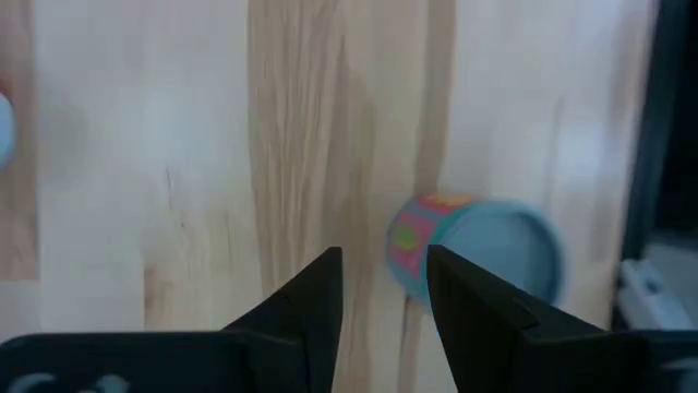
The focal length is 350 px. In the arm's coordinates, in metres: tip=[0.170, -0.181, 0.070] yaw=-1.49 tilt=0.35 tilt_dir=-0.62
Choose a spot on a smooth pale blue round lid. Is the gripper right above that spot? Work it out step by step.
Smooth pale blue round lid: at (503, 236)
Going straight down, the gripper lands at: (335, 222)
Offset right in the image ≈ 0.065 m
Offset up in the image ≈ 0.000 m
Image right, in the arm's axes = (cos(yaw), sin(yaw)) = (cos(-1.49), sin(-1.49)) = (0.081, -0.997)
Image up, in the arm's axes = (-sin(yaw), cos(yaw)) = (0.997, 0.081)
Move = offset right × image right + offset up × image up = 0.065 × (0.081, -0.997) + 0.000 × (0.997, 0.081) = (0.005, -0.065) m
Goal = tip + move = (0.170, -0.181) + (0.005, -0.065) = (0.175, -0.246) m
Length of the move = √(0.005² + (-0.065)²) = 0.065 m
Lined up (within 0.02 m)? 0.065 ≥ 0.02, so no
